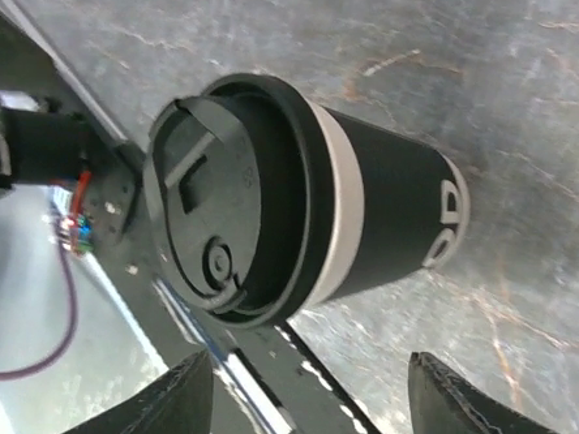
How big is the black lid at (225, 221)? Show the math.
Actual span: about 7.0 cm
Opposite edges: (225, 98), (225, 316)
Span in the image = 316 - 98 = 218 px
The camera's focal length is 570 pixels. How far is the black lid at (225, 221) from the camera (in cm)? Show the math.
Distance from the camera = focal length * actual span / span in the image = 570 * 7.0 / 218 = 18.3 cm
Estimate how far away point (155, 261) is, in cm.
44.2
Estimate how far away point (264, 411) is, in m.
0.375
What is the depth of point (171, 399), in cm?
10.7
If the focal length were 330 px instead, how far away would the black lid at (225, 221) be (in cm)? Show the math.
Distance from the camera = focal length * actual span / span in the image = 330 * 7.0 / 218 = 10.6 cm
